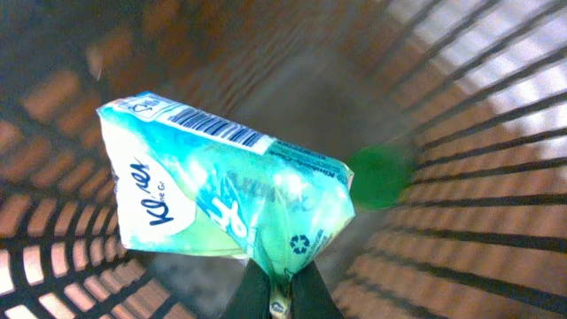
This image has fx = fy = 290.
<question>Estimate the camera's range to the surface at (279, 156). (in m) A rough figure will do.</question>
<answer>0.08 m</answer>
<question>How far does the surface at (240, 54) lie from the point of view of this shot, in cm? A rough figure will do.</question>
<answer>27 cm</answer>
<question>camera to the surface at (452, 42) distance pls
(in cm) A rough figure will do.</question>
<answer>28 cm</answer>
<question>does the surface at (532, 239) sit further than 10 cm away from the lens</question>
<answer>Yes</answer>
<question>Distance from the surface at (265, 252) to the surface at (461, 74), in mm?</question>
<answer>318 mm</answer>
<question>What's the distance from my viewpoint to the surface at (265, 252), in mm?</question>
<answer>77 mm</answer>
